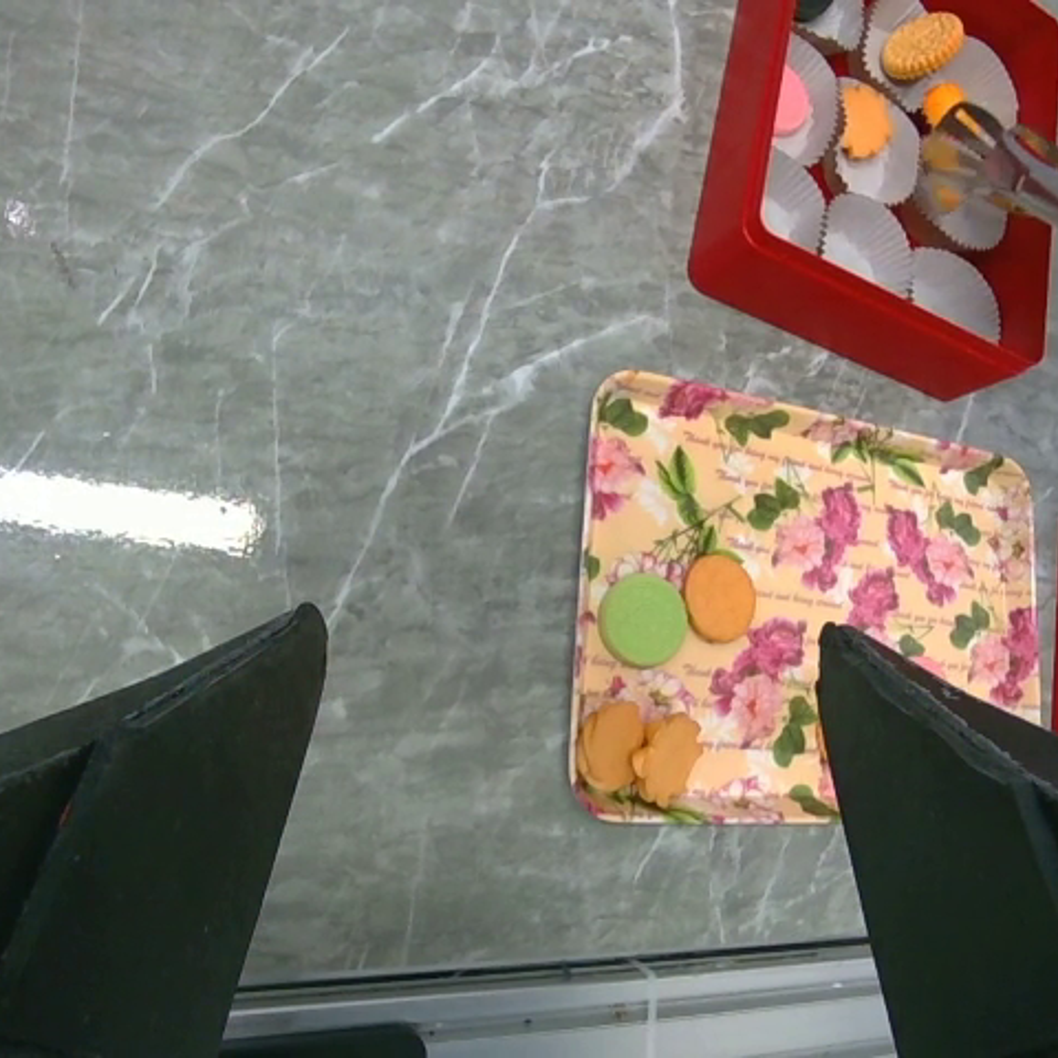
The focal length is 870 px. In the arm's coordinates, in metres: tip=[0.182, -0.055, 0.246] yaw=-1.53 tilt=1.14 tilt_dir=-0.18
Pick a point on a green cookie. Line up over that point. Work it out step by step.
Green cookie: at (642, 622)
Where the gripper would land: (345, 678)
Gap right in the image ≈ 0.133 m
Gap up in the image ≈ 0.030 m
Image right, in the arm's axes = (cos(yaw), sin(yaw)) = (cos(-1.53), sin(-1.53)) = (0.041, -0.999)
Image up, in the arm's axes = (-sin(yaw), cos(yaw)) = (0.999, 0.041)
Move = gap right × image right + gap up × image up = 0.133 × (0.041, -0.999) + 0.030 × (0.999, 0.041) = (0.035, -0.132) m
New position = tip + move = (0.182, -0.055) + (0.035, -0.132) = (0.217, -0.187) m
Distance to move = √(0.035² + (-0.132)²) = 0.137 m
Lined up before moving (within 0.02 m)? 0.137 ≥ 0.02, so no
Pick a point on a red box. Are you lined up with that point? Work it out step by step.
Red box: at (746, 265)
Where the gripper would land: (345, 678)
Gap right in the image ≈ 0.173 m
Gap up in the image ≈ 0.207 m
Image right, in the arm's axes = (cos(yaw), sin(yaw)) = (cos(-1.53), sin(-1.53)) = (0.041, -0.999)
Image up, in the arm's axes = (-sin(yaw), cos(yaw)) = (0.999, 0.041)
Move = gap right × image right + gap up × image up = 0.173 × (0.041, -0.999) + 0.207 × (0.999, 0.041) = (0.214, -0.164) m
New position = tip + move = (0.182, -0.055) + (0.214, -0.164) = (0.396, -0.219) m
Distance to move = √(0.214² + (-0.164)²) = 0.270 m
Lined up (within 0.02 m)? 0.270 ≥ 0.02, so no
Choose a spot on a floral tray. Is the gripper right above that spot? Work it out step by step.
Floral tray: at (893, 534)
Where the gripper would land: (345, 678)
Gap right in the image ≈ 0.296 m
Gap up in the image ≈ 0.089 m
Image right, in the arm's axes = (cos(yaw), sin(yaw)) = (cos(-1.53), sin(-1.53)) = (0.041, -0.999)
Image up, in the arm's axes = (-sin(yaw), cos(yaw)) = (0.999, 0.041)
Move = gap right × image right + gap up × image up = 0.296 × (0.041, -0.999) + 0.089 × (0.999, 0.041) = (0.101, -0.292) m
New position = tip + move = (0.182, -0.055) + (0.101, -0.292) = (0.283, -0.347) m
Distance to move = √(0.101² + (-0.292)²) = 0.309 m
Lined up (within 0.02 m)? 0.309 ≥ 0.02, so no
